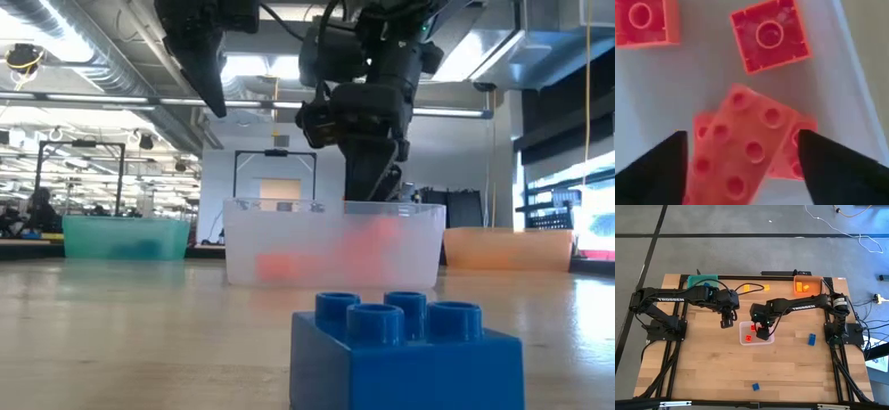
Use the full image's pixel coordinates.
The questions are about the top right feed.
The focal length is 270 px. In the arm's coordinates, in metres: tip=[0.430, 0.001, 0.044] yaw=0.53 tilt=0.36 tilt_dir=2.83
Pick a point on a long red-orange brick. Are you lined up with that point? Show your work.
Long red-orange brick: pixel (738, 160)
Spot straight below the gripper: (749, 138)
Gap right in the image: about -0.004 m
Gap up in the image: about -0.009 m
Image right, in the arm's axes = (cos(yaw), sin(yaw)) = (cos(0.53), sin(0.53)) = (0.863, 0.506)
Image up, in the arm's axes = (-sin(yaw), cos(yaw)) = (-0.506, 0.863)
Move = gap right * image right + gap up * image up = -0.004 * (0.863, 0.506) + (-0.009) * (-0.506, 0.863) = (0.001, -0.010) m
Goal = tip + move = (0.430, 0.001) + (0.001, -0.010) = (0.431, -0.009) m
Distance to move = sqrt(0.001^2 + (-0.010)^2) = 0.010 m
Lined up (within 0.02 m)? 0.010 < 0.02, so yes
